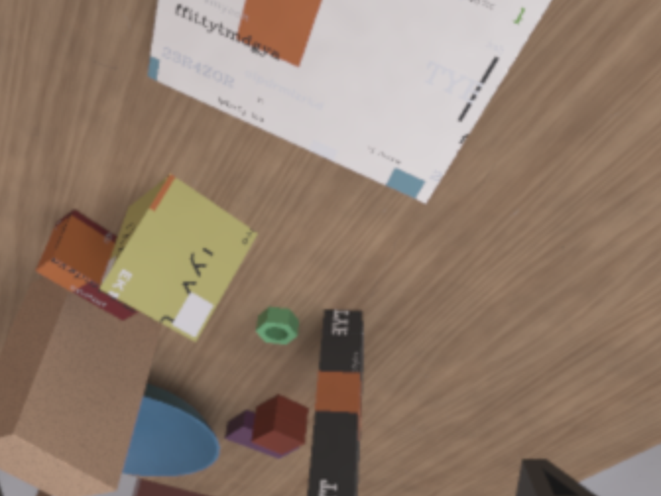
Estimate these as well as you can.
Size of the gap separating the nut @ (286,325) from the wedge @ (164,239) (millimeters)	57
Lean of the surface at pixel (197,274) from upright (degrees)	35
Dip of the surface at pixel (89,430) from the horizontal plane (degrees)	90
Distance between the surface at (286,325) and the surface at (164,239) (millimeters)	122
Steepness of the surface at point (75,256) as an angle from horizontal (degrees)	89
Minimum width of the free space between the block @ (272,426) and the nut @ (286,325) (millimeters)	99
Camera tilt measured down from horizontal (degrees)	40
